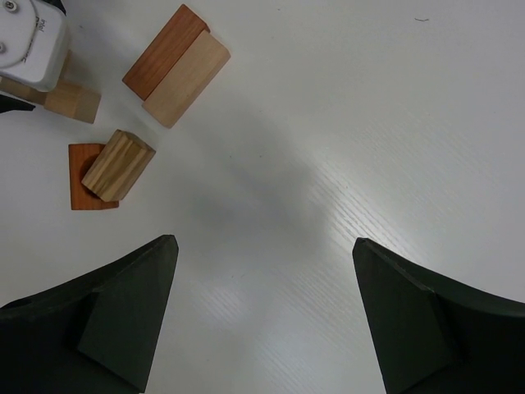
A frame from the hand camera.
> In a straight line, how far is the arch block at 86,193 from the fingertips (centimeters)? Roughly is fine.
Around 21 cm to the arch block at 86,193.
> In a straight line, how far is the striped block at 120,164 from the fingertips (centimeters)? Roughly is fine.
Around 19 cm to the striped block at 120,164.
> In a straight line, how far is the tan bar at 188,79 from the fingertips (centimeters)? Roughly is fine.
Around 20 cm to the tan bar at 188,79.
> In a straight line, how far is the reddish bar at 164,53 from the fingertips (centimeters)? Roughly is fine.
Around 23 cm to the reddish bar at 164,53.
